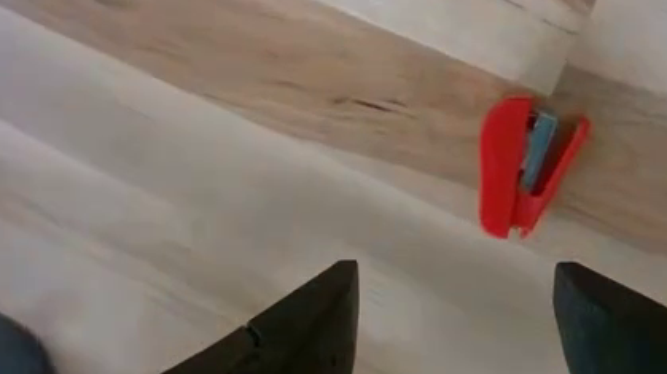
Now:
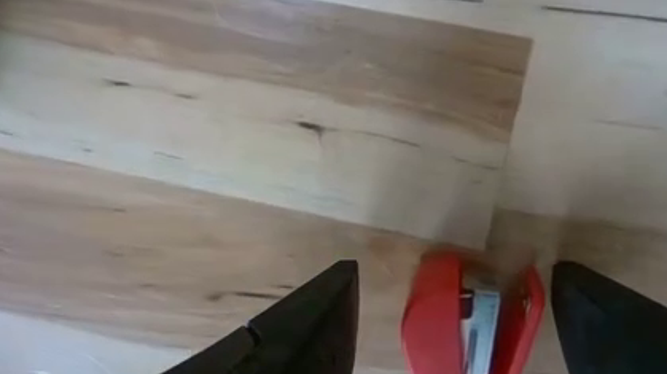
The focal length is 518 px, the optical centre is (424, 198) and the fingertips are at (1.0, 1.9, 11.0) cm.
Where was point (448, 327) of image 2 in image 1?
[516, 137]
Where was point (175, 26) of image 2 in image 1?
out of view
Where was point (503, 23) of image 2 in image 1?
out of view
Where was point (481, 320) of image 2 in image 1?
[540, 135]
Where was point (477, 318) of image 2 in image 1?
[537, 133]
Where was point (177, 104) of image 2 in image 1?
out of view
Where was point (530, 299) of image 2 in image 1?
[576, 133]
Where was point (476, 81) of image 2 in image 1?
out of view
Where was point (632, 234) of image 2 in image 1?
[665, 104]
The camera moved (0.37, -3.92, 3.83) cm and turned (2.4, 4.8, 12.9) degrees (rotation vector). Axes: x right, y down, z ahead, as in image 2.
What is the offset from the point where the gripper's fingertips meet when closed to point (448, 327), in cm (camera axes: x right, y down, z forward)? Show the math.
Match in image 1: (516, 137)
Lens distortion: small
Without the rotation = (516, 137) rotated by (-2.4, -4.8, -12.9) degrees = (459, 145)
Parallax in y = 145 - 327 = -182 px
Pixels from centre = 145 - 198 = -53 px
Depth = (focal length * move down - pixels from centre * move ahead) / parallax = (518 * (-3.92) - (-53) * 3.83) / (-182) = (-2030.56 - (-202.99)) / (-182) = -1827.57 / (-182) = 10.0 cm
Right of the camera = (x - centre x) * depth / focal length = (448 - 424) * 10.0 / 518 = 0.5 cm
Down from the camera = (y - centre y) * depth / focal length = (327 - 198) * 10.0 / 518 = 2.5 cm
Offset = (right, down, depth) - fingertips = (0.5, 2.5, 10.0) - (1.0, 1.9, 11.0) = (-0.5, 0.6, -1.0) cm
Between the fingers? yes
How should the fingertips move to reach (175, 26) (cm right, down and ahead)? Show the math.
Match in image 1: out of view, so can't triangulate
Estimated depth ≈ 10.6 cm
Right of the camera = (x - centre x) * depth / focal length = (175 - 424) * 10.6 / 518 = -5.1 cm
Down from the camera = (y - centre y) * depth / focal length = (26 - 198) * 10.6 / 518 = -3.5 cm
Offset = (right, down, depth) - fingertips = (-5.1, -3.5, 10.6) - (1.0, 1.9, 11.0) = (-6.1, -5.4, -0.4) cm
Between the fingers? no
